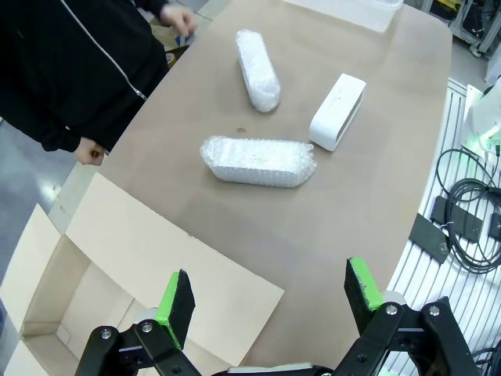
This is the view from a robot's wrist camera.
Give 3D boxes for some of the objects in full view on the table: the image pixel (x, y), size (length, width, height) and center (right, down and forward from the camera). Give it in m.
bubble wrapped package: [266, 162]; [0.176, 0.056, 0.081]; [0.016, -0.036, 0.460] m
white plastic box: [333, 118]; [0.138, 0.055, 0.072]; [0.155, -0.127, 0.474] m
bubble wrapped package: [261, 81]; [0.165, 0.057, 0.080]; [0.013, -0.225, 0.522] m

